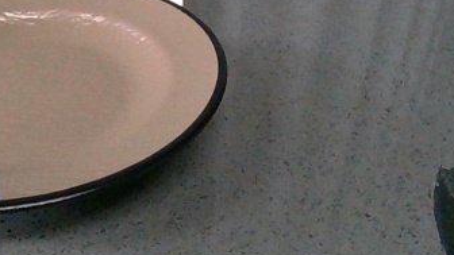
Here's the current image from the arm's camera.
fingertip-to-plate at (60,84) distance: 24.4 centimetres
